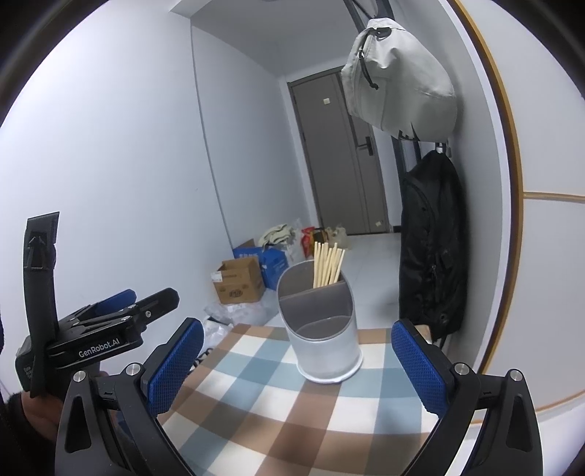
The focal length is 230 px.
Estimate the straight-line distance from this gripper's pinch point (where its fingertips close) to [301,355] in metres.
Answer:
0.215

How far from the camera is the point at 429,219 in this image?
14.37 inches

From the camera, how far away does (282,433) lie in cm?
23.8

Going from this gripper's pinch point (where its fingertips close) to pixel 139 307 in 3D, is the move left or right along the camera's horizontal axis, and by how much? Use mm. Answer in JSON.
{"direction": "left", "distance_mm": 116}

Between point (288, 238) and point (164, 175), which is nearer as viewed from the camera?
point (164, 175)

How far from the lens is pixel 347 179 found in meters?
2.411

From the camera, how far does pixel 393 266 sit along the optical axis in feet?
5.253

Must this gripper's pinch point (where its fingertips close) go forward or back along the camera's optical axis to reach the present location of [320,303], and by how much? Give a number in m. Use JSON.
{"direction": "forward", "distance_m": 0.212}

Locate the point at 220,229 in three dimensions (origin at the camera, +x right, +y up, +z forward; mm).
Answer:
(-522, 172, 1435)

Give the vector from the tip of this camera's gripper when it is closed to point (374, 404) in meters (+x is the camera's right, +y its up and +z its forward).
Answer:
(0.106, -0.175, 0.125)

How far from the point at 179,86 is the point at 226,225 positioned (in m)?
1.073

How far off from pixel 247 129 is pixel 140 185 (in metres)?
1.141

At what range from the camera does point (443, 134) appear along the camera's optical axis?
12.48 inches

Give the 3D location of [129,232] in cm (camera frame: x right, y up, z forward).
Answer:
(-82.4, 10.9, 86.6)

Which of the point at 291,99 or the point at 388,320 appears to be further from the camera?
the point at 291,99

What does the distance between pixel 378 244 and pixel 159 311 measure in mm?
2176

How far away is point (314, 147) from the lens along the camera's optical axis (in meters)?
2.428

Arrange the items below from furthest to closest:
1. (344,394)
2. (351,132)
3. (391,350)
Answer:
1. (351,132)
2. (391,350)
3. (344,394)

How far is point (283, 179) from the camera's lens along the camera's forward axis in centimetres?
221.1

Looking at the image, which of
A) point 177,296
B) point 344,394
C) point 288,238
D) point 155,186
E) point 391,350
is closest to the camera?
point 177,296

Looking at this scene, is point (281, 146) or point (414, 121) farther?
point (281, 146)

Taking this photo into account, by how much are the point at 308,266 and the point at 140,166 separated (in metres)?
1.111

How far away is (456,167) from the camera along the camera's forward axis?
0.388 m

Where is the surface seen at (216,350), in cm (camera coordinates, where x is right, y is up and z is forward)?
(-18.4, -21.3, 44.8)

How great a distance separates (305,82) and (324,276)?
2736 mm

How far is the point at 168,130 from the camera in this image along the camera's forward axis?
1.027 meters

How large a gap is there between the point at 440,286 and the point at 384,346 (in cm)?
17.3
